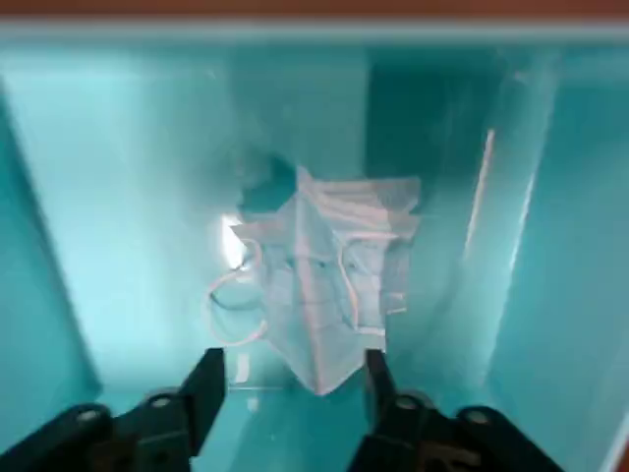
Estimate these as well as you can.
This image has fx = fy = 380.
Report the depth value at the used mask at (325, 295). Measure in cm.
Approximately 21.4 cm.
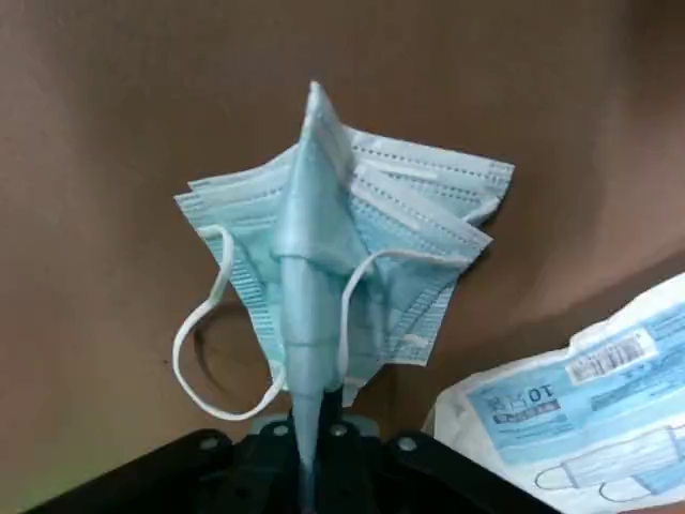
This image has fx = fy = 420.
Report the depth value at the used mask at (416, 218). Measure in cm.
Approximately 14.1 cm.
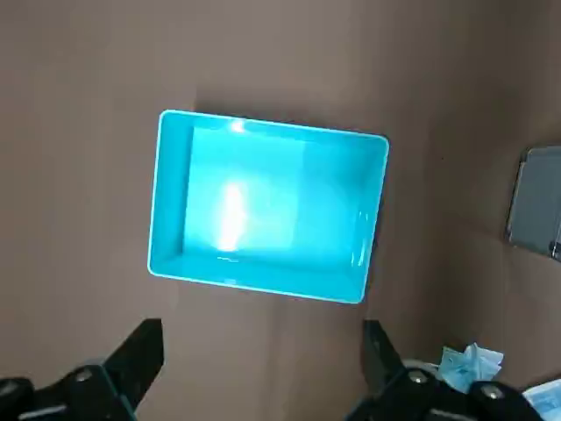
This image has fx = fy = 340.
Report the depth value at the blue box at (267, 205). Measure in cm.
Approximately 57.6 cm.
